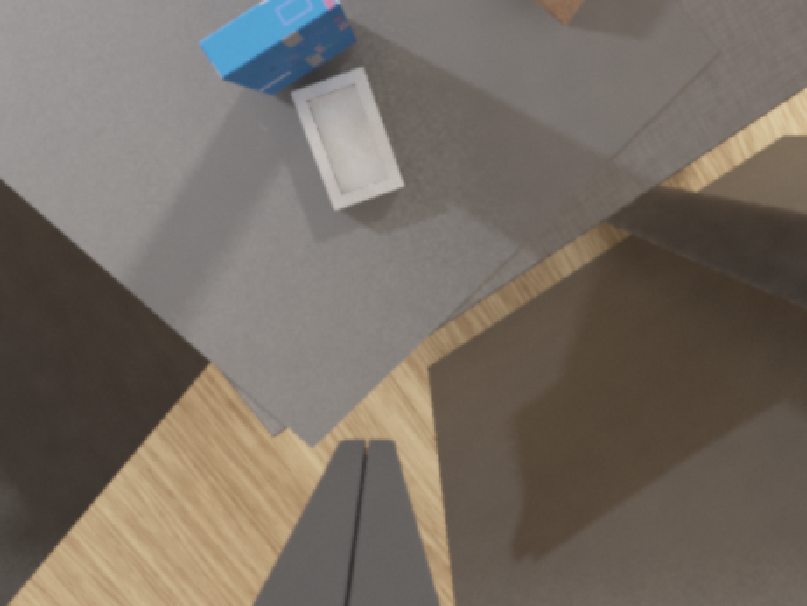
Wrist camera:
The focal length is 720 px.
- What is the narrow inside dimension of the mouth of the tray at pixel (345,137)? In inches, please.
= 1.4
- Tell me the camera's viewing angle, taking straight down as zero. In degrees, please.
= 13
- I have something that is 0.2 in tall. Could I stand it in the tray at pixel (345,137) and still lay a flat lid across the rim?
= Yep.
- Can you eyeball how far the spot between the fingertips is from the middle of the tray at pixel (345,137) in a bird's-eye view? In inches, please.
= 2.4
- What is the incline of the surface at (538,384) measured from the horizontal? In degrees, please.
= 90
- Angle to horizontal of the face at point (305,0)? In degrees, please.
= 0
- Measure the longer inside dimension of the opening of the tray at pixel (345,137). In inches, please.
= 2.6
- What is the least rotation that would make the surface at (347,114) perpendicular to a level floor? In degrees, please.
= 90
